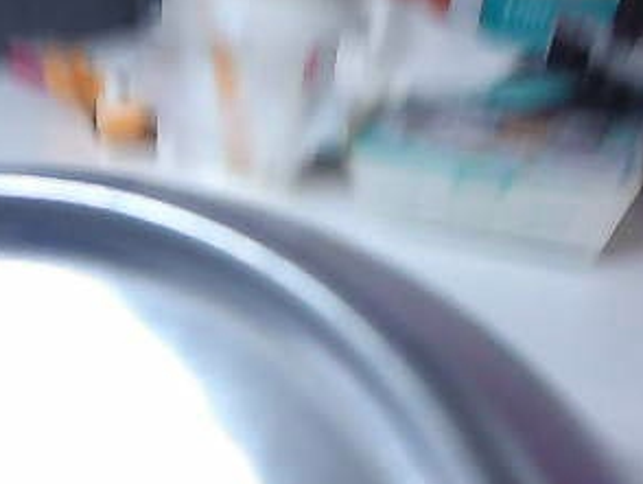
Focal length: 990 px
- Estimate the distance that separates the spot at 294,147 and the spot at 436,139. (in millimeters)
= 70
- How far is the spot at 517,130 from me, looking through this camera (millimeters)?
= 517
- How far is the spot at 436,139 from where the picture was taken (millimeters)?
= 488
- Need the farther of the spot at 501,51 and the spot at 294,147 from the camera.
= spot at 501,51
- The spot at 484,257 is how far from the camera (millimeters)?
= 470
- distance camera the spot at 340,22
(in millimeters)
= 489
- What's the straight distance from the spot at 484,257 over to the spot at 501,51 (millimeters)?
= 315
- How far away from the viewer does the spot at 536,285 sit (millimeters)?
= 448
